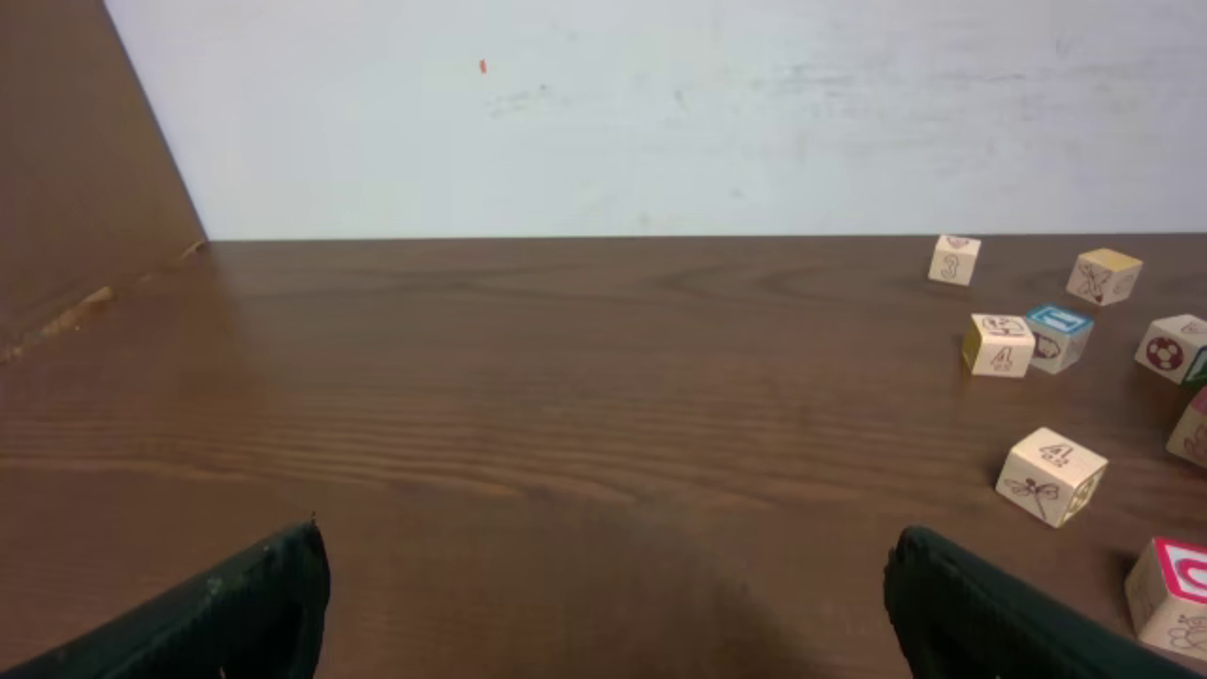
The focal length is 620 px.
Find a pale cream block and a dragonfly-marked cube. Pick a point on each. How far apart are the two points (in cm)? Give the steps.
Pale cream block: pixel (953, 263), depth ≈ 48.6 cm
Dragonfly-marked cube: pixel (1053, 470), depth ≈ 28.1 cm
Difference across the image ≈ 14.1 cm
Depth difference = 48.6 - 28.1 = 20.5 cm
Total distance = sqrt(difference across the image^2 + depth difference^2) = sqrt(14.1^2 + 20.5^2) = 24.9 cm
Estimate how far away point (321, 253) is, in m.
0.633
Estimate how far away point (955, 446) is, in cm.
34.1
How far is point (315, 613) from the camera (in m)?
0.093
